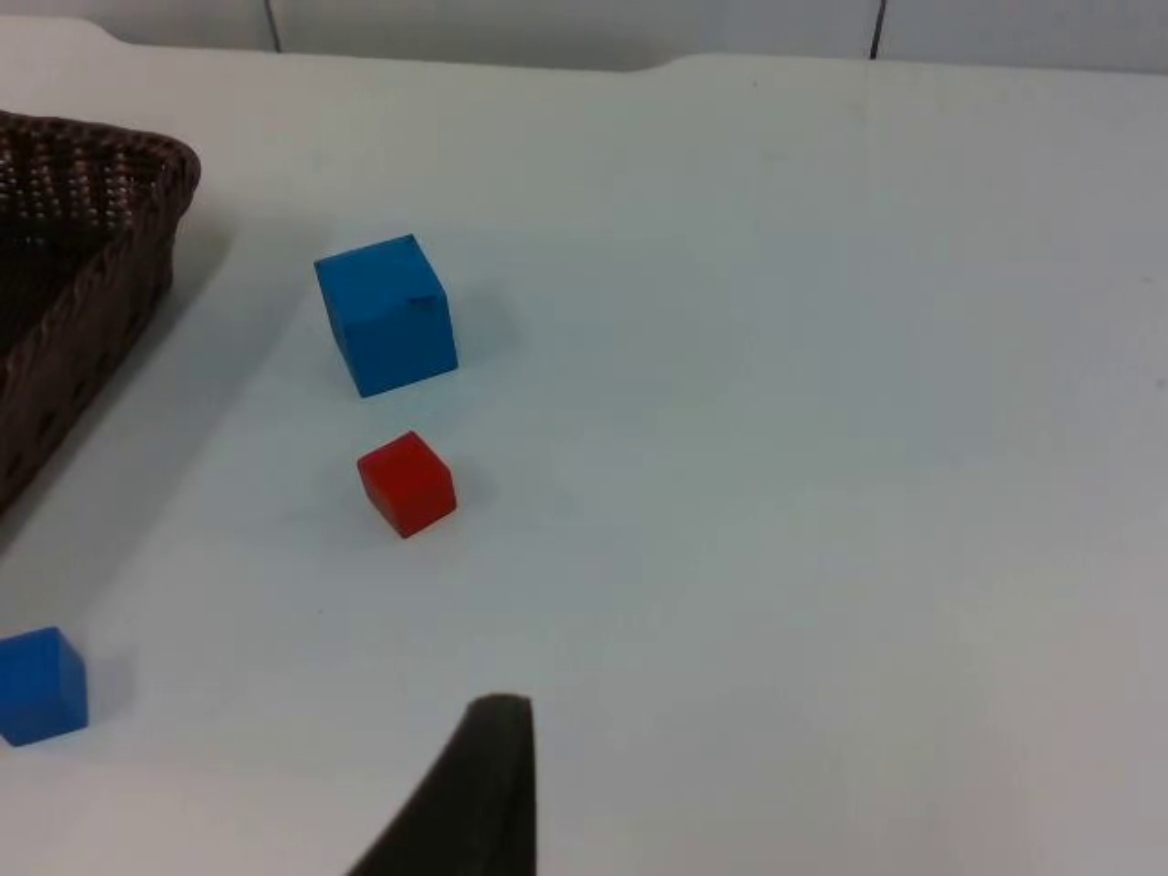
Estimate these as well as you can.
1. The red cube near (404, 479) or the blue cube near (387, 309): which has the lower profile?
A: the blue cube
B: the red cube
B
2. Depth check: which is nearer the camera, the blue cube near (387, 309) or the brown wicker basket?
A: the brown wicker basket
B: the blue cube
B
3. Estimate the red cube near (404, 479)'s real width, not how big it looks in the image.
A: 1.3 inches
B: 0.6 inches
A
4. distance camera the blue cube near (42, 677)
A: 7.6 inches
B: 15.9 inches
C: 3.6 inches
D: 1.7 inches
B
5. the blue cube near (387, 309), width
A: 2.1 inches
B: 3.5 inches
A
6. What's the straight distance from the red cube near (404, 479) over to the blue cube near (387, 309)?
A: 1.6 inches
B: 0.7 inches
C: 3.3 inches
C
